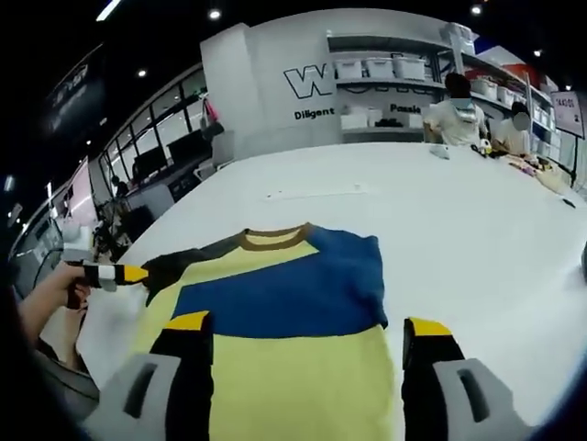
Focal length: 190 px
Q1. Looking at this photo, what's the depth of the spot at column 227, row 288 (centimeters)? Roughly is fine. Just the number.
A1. 26

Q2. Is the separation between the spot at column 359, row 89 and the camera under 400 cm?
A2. Yes

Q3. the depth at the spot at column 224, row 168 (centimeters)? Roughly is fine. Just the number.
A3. 100

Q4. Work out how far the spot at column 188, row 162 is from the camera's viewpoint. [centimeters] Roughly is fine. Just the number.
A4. 212

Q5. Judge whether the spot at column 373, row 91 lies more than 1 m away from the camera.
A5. Yes

